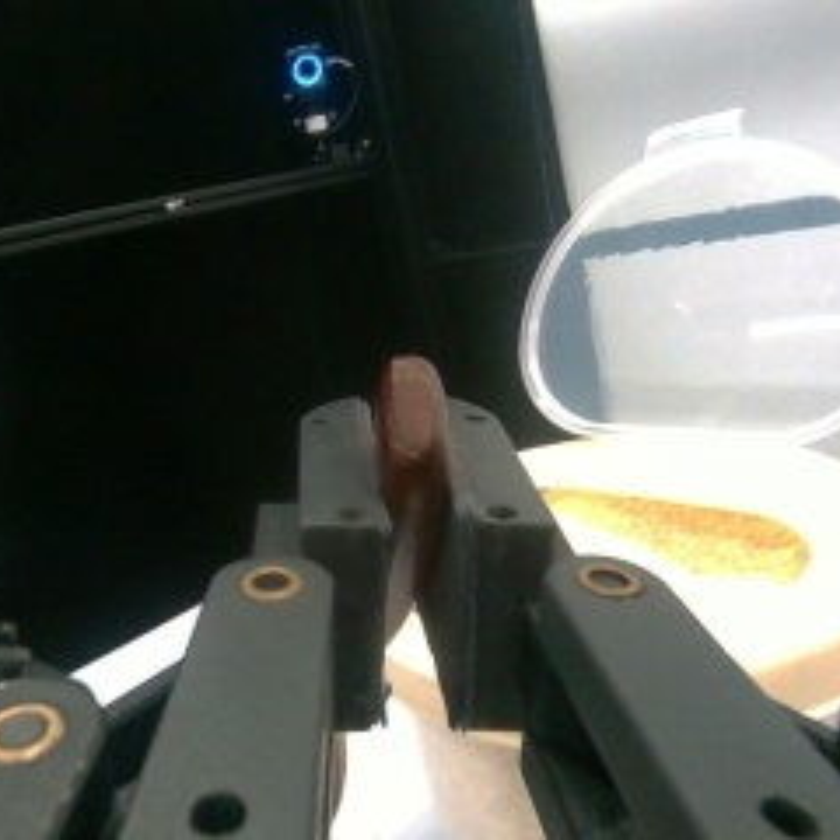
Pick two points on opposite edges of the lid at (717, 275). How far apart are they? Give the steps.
Real size ≈ 12.3 cm
Opposite edges: (711, 431), (724, 138)
Size in pixels = √((724 − 711)² + (431 − 138)²) = 293 px
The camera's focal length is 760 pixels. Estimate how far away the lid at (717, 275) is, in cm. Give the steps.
Distance from the camera = focal length × real size ÷ size in pixels = 760 × 12.3 ÷ 293 = 31.9 cm
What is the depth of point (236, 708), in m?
0.056
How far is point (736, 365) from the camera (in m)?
0.313
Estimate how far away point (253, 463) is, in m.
1.461
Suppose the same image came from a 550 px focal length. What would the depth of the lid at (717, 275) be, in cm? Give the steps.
Distance from the camera = focal length × real size ÷ size in pixels = 550 × 12.3 ÷ 293 = 23.1 cm
